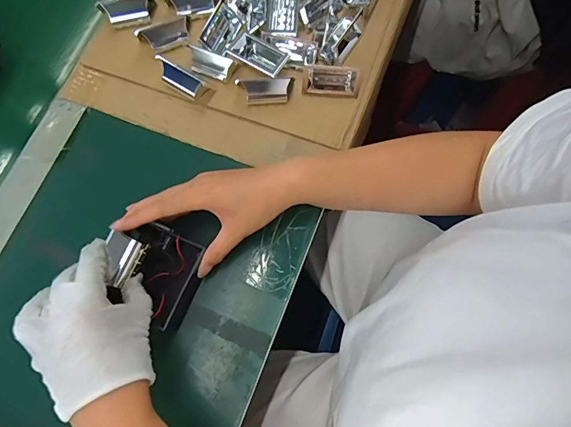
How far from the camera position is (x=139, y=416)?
297 millimetres

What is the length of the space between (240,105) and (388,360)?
12.32 inches

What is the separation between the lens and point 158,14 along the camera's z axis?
50.1 centimetres

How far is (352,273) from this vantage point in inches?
24.45

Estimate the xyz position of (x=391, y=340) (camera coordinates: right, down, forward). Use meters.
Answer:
(0.080, 0.096, 0.308)

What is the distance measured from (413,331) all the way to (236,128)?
0.945ft

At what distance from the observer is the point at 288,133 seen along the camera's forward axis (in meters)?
0.460

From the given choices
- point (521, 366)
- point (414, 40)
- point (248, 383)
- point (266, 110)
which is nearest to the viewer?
point (521, 366)

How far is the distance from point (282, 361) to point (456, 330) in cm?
40.7

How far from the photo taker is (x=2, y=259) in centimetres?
42.9

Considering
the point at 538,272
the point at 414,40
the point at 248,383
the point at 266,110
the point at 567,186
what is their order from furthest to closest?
the point at 414,40 → the point at 266,110 → the point at 248,383 → the point at 567,186 → the point at 538,272

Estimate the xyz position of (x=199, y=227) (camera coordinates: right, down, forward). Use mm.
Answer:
(-93, 15, 436)

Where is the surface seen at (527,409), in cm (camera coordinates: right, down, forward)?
(12.8, 10.4, 21.4)

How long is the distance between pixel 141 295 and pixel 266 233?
0.138m

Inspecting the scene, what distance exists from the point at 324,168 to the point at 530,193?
173mm

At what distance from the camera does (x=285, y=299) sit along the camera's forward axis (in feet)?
1.369

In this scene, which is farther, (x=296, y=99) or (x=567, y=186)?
(x=296, y=99)

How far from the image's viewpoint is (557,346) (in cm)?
21.5

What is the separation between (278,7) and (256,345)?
1.291 feet

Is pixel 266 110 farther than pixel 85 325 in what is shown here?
Yes

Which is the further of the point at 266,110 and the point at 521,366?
the point at 266,110

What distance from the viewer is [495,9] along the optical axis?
0.721 metres

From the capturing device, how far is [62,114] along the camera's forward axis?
0.468 metres
